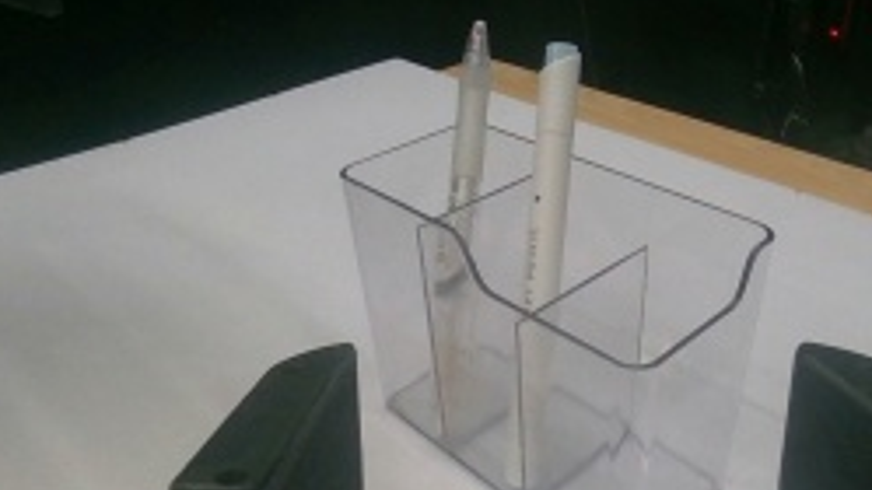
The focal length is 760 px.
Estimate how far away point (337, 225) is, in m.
0.437
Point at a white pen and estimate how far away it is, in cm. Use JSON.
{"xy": [562, 57], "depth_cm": 24.1}
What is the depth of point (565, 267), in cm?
27.2
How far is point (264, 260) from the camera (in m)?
0.408
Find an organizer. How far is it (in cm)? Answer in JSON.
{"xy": [572, 393], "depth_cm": 20.8}
